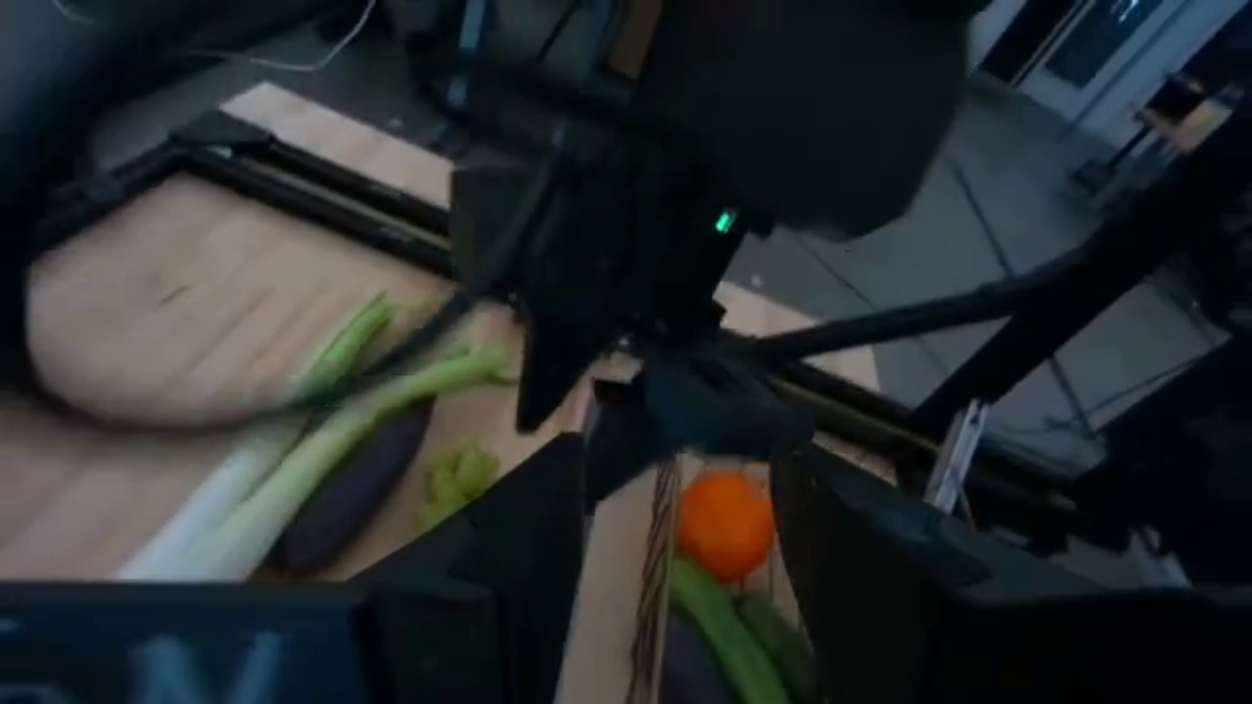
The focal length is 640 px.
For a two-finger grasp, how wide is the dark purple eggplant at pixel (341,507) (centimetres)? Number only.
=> 3.6
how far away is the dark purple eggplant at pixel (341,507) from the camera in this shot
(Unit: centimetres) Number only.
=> 37.4
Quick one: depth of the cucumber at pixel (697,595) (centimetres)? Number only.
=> 41.8
